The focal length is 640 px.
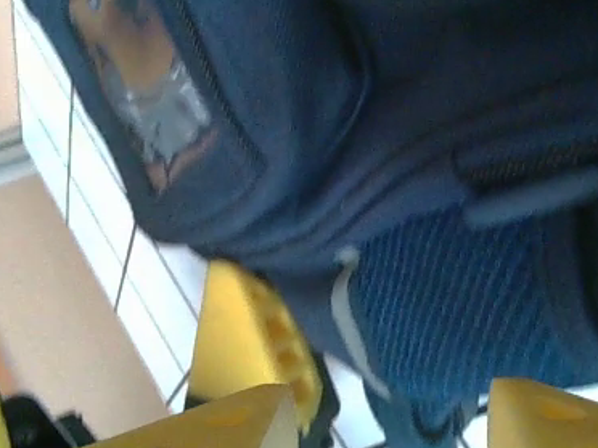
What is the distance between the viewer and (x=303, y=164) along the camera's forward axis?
0.464 ft

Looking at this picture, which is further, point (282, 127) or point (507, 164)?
point (282, 127)

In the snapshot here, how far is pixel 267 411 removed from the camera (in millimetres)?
82

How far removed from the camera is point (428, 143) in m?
0.114

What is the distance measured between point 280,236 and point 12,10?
0.451 meters

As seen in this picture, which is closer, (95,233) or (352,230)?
(352,230)

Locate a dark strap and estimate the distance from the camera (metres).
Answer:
(426, 434), 0.217 metres

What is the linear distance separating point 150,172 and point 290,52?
0.355 ft

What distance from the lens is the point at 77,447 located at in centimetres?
26.8

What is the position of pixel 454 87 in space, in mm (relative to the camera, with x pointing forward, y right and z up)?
(108, 27, 24)

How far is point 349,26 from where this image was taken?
0.126m

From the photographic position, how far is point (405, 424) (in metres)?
0.216

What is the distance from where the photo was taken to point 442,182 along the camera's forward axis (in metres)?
0.116

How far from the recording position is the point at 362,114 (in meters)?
0.132

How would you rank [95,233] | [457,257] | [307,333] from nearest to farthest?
1. [457,257]
2. [307,333]
3. [95,233]

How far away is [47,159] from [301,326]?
1.524 ft

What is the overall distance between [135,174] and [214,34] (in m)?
0.105

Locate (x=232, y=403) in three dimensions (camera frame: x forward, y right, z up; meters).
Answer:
(0.087, -0.009, -0.024)
